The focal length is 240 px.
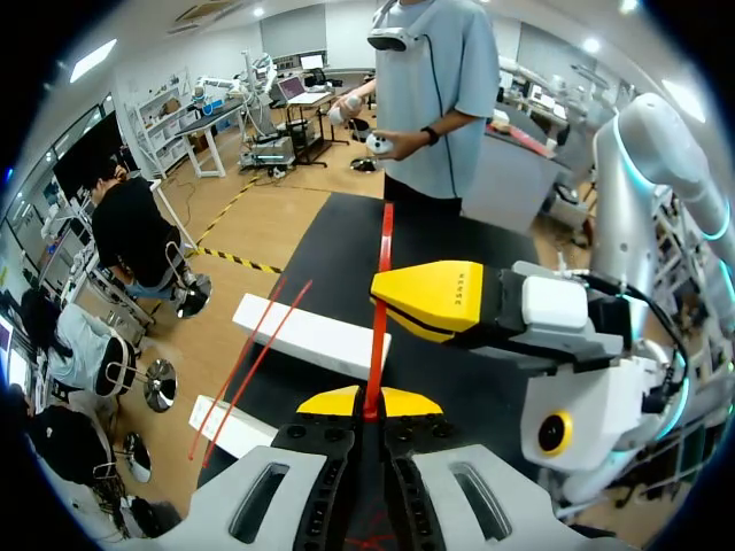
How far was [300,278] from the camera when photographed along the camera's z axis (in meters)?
0.57

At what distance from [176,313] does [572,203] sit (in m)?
3.42

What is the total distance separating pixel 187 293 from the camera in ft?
4.31

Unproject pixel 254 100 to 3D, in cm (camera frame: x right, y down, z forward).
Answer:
(-126.4, -195.5, 180.4)

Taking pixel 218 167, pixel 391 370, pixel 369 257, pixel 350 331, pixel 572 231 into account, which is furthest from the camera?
pixel 218 167

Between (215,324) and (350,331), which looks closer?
(350,331)

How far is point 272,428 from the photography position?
1.185 feet

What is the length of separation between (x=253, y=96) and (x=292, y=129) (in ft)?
2.12

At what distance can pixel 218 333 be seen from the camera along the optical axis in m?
1.29

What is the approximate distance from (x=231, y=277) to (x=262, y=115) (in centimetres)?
185.3

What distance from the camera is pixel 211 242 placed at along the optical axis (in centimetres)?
171.3

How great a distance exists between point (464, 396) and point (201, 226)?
2421mm

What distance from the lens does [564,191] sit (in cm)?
166.4

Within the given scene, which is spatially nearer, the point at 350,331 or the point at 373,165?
the point at 350,331

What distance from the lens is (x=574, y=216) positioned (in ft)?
5.42

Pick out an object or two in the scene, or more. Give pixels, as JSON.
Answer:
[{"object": "thin red tape strap", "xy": [380, 310]}]

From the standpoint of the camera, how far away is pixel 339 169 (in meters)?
2.26

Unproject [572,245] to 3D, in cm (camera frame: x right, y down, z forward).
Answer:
(197.1, -38.5, 179.1)
